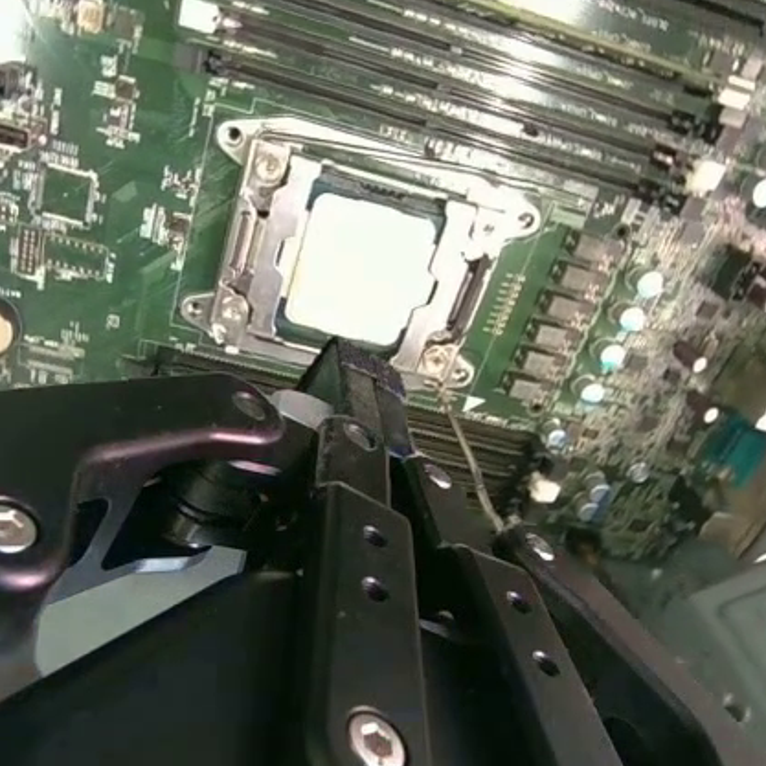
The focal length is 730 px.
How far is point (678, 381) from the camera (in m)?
0.262
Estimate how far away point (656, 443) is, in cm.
27.6
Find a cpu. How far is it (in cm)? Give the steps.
Pixel: (362, 269)
Edge pixels: (297, 251), (431, 292)
Size in pixels = sqrt((431 - 297)^2 + (292 - 251)^2) = 140 px
Actual size: about 4.5 cm
Distance from the camera = focal length * actual size / size in pixels = 730 * 4.5 / 140 = 23.5 cm
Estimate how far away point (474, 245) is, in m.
0.233
